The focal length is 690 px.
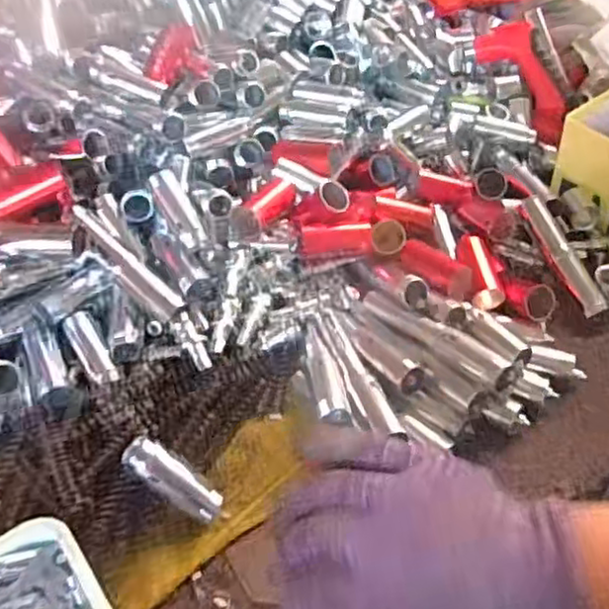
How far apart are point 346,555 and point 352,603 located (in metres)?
0.018

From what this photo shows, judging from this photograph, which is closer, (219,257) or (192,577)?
(192,577)

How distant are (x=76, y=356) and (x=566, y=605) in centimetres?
39.9

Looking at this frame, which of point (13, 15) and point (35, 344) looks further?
point (13, 15)

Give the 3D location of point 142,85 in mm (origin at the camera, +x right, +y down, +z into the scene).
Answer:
(-145, -202, 632)

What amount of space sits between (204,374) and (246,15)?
0.376 m

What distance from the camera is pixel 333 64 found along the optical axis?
0.688 metres

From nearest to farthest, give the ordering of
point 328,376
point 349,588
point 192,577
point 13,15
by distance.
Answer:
point 349,588
point 192,577
point 328,376
point 13,15

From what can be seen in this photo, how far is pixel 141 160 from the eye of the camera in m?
0.615

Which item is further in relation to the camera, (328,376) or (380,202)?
(380,202)

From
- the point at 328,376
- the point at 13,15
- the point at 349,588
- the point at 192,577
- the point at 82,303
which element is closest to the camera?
the point at 349,588

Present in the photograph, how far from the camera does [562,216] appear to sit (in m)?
0.644

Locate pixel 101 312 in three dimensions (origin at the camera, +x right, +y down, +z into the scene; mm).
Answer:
(-160, 2, 591)

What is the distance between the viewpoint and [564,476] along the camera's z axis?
50.4 cm

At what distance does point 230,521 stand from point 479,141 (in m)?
0.465

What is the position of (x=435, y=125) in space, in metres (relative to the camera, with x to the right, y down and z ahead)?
(0.143, -0.197, 0.724)

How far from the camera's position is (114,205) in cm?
60.4

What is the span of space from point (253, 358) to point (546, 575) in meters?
0.302

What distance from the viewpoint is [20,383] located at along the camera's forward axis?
0.554m

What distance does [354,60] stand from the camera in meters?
0.702

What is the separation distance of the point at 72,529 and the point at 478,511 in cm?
26.7

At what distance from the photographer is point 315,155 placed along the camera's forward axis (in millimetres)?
625

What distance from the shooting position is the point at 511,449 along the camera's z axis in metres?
0.522
